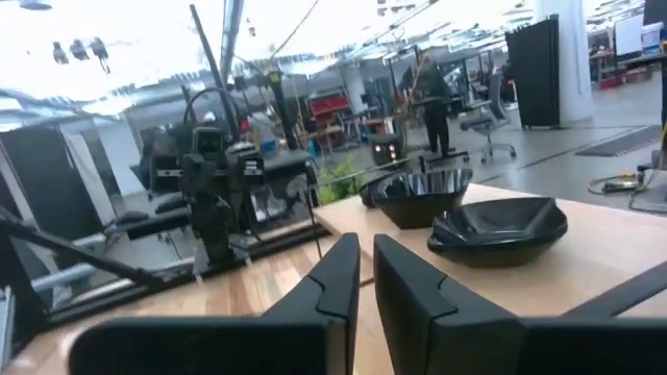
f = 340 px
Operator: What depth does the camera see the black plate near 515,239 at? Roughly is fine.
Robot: 21 centimetres
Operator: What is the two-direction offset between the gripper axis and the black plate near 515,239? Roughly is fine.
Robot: right: 11 centimetres / down: 5 centimetres
